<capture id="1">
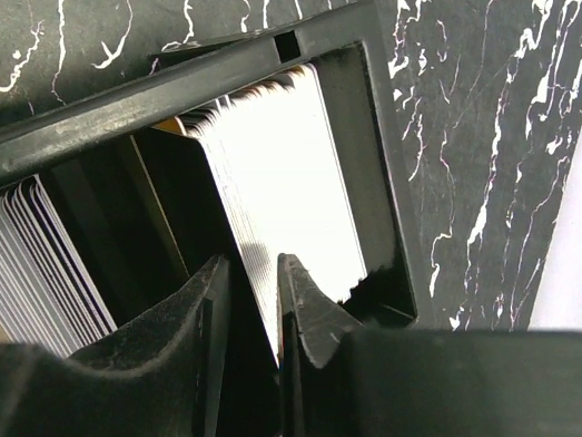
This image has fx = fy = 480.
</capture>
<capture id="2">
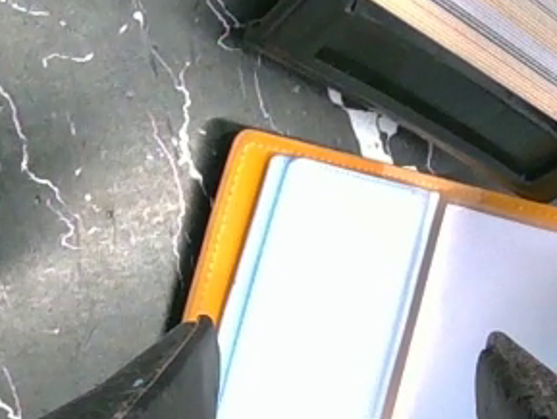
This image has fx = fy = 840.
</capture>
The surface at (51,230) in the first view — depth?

Approximately 0.133 m

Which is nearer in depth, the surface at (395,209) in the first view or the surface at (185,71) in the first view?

The surface at (185,71) in the first view

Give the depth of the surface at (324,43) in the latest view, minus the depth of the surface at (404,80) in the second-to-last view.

-0.043 m

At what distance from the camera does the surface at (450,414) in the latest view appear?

Approximately 0.272 m

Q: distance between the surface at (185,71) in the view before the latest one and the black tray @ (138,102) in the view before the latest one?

Approximately 0.013 m

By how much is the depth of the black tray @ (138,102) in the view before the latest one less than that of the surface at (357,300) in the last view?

0.171 m

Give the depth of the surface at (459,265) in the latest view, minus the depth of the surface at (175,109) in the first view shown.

0.166 m

